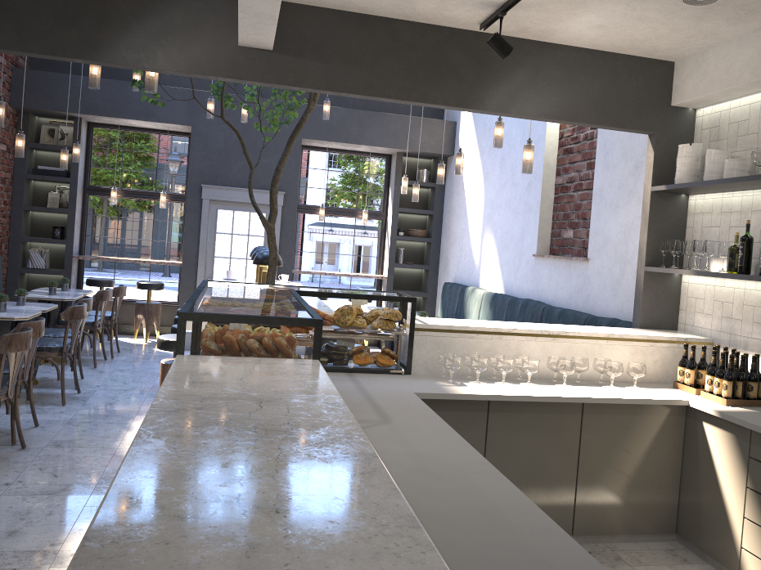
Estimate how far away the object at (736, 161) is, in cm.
441.1
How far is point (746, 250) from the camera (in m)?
4.20
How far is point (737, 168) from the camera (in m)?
4.38
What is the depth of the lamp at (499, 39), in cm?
417.3
